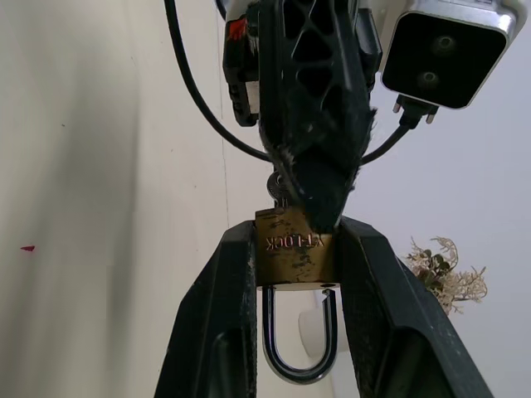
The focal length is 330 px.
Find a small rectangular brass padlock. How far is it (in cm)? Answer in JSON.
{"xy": [294, 257], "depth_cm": 9.0}
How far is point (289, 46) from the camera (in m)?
0.077
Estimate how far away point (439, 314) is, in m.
0.062
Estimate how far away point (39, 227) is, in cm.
16.1
